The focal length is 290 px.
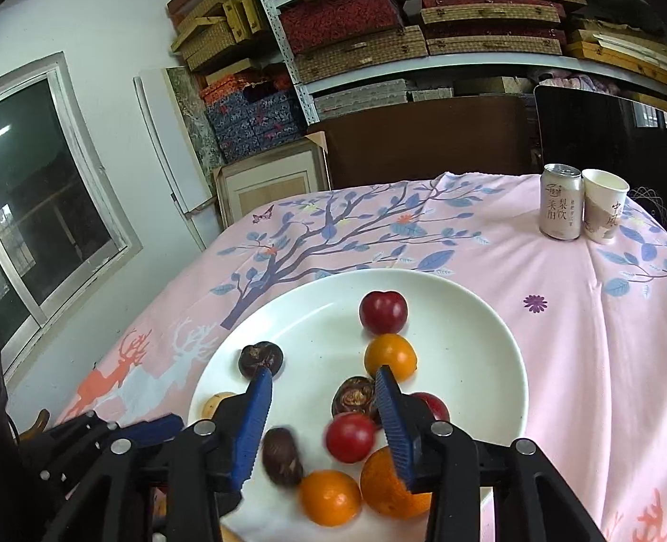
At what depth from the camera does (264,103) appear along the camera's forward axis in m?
1.24

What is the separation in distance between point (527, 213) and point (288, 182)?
1067mm

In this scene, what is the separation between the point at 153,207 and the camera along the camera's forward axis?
3.904 ft

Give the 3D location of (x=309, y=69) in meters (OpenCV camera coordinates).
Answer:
(-0.093, -0.848, 1.007)

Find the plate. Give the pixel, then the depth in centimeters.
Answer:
[466,356], 20.0 centimeters

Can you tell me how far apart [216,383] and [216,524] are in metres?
0.21

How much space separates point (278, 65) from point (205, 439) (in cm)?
192.9

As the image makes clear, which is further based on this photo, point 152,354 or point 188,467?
point 152,354

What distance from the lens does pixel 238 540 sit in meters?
0.11

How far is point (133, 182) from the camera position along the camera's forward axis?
108.1cm

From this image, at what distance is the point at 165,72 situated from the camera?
1.08 m

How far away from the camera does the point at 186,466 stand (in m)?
0.06

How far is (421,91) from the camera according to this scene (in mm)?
962

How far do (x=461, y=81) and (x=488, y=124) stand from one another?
9.58 inches

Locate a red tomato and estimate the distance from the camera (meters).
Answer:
(350, 437), 0.145 meters

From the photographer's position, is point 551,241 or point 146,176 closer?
point 551,241

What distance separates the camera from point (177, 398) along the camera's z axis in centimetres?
25.4

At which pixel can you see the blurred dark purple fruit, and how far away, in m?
[282,456], 0.157 m

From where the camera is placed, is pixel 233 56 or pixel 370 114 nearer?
pixel 370 114

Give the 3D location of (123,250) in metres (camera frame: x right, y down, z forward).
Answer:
(-0.990, -0.121, 1.123)
